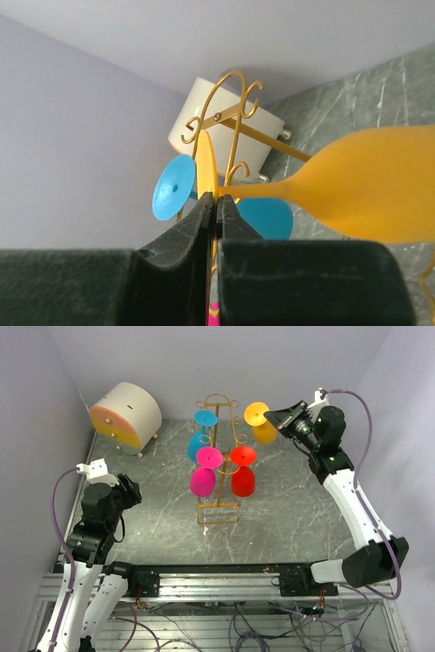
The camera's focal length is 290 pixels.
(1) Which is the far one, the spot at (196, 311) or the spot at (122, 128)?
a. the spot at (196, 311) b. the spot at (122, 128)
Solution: b
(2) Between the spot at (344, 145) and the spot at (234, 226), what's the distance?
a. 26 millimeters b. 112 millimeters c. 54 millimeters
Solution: b
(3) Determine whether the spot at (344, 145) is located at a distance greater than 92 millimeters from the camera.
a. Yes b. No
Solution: a
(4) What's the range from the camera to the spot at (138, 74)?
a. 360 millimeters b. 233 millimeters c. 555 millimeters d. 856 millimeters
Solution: d
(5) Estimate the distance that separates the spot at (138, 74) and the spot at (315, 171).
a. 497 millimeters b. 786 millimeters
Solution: b
